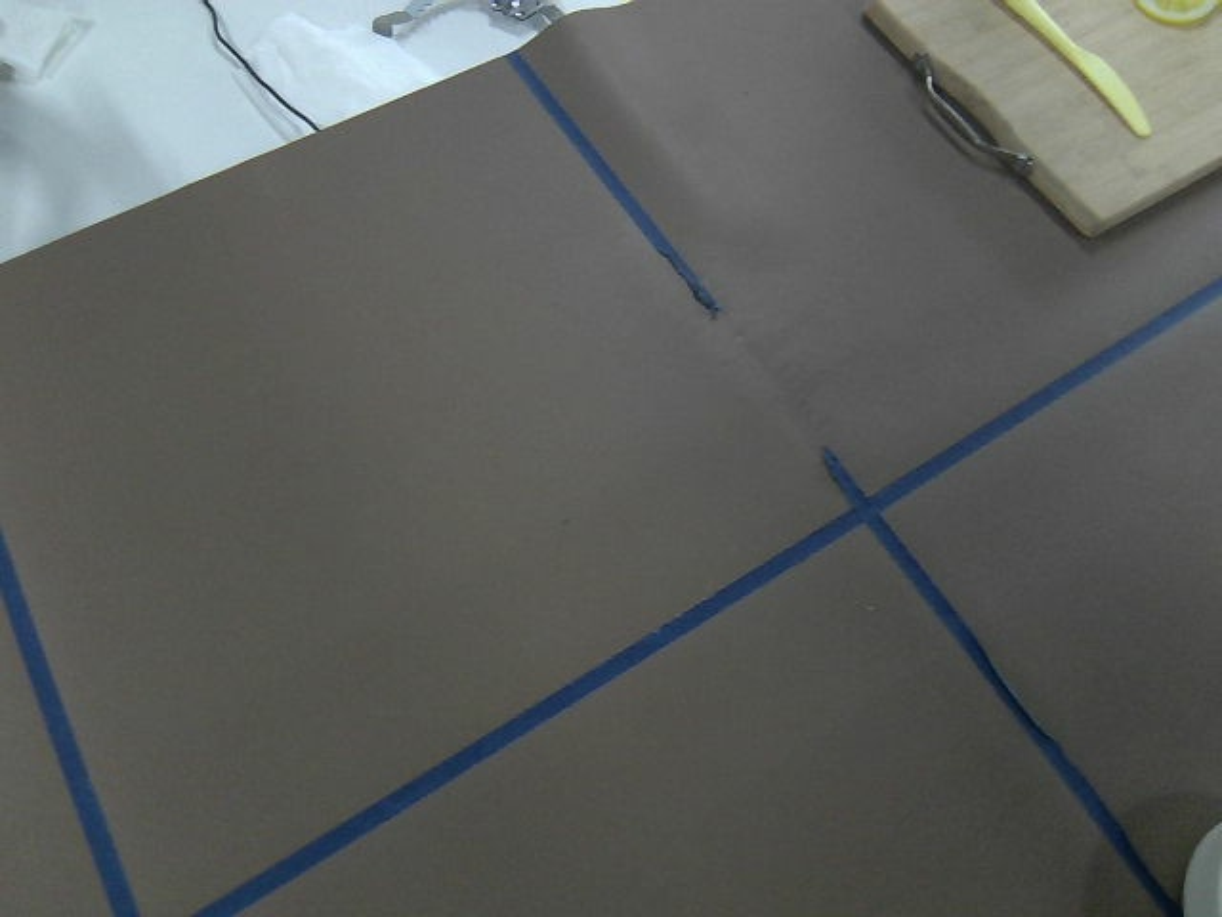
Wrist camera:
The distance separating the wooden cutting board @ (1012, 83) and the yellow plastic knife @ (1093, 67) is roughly 6 centimetres.
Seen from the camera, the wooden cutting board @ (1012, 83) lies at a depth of 60 centimetres.
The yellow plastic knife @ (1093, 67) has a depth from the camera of 61 centimetres.
